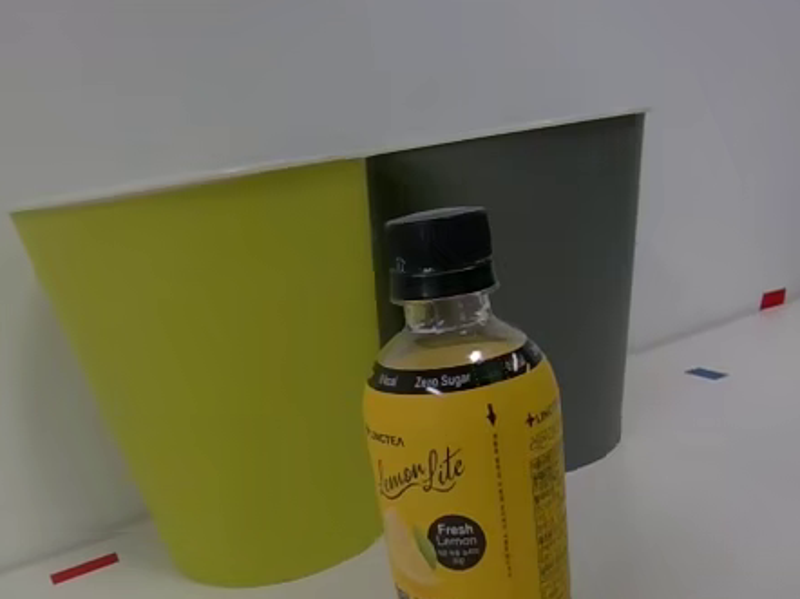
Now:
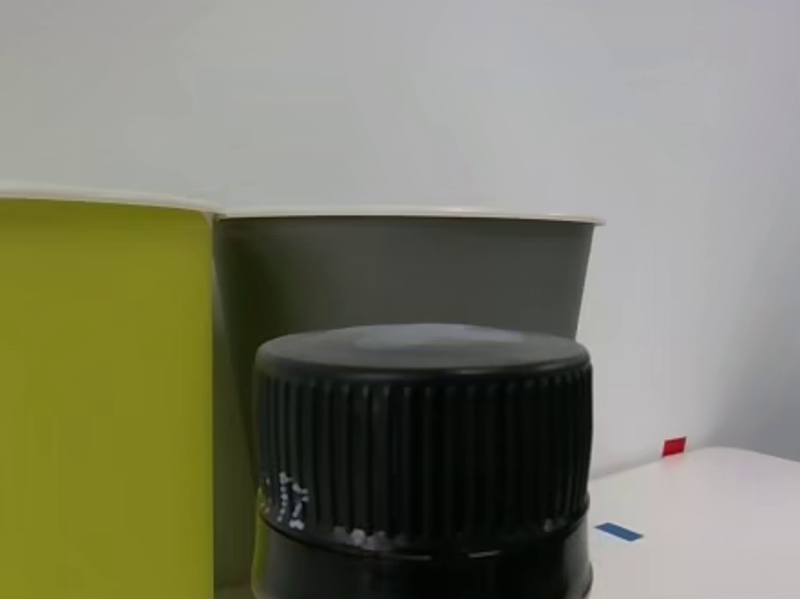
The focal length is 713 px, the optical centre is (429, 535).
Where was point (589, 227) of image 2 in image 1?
[640, 116]
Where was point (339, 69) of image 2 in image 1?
[437, 11]
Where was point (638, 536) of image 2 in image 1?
[723, 375]
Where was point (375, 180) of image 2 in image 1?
[474, 97]
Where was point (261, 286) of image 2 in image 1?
[398, 201]
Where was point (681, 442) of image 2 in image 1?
[780, 294]
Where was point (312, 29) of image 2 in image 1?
out of view
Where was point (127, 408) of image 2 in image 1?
[329, 290]
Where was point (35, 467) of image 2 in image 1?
[284, 330]
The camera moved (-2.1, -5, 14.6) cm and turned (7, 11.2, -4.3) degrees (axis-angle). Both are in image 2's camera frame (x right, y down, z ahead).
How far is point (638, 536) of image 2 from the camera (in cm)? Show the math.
Match in image 1: (723, 375)
Lens distortion: small
With the camera's turn undone = (723, 375) rotated by (-7, -11.2, 4.3) degrees = (574, 487)
Shift in x = 574 − 638 = -64 px
Pixels from centre = 574 − 429 = 145 px
Depth = (focal length × move right − pixels from centre × move ahead) ÷ shift = (713 × (-2.1) − 145 × 14.6) ÷ (-64) = (-1497.3 − 2117) ÷ (-64) = -3614.3 ÷ (-64) = 56.5 cm
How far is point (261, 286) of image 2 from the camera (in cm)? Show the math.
Match in image 1: (398, 201)
Lens distortion: small
With the camera's turn undone = (398, 201) rotated by (-7, -11.2, 4.3) degrees = (282, 289)
Shift in x = 282 − 261 = 21 px
Pixels from centre = 282 − 429 = -147 px
Depth = (focal length × move right − pixels from centre × move ahead) ÷ shift = (713 × (-2.1) − (-147) × 14.6) ÷ 21 = (-1497.3 − (-2146.2)) ÷ 21 = 648.9 ÷ 21 = 30.9 cm
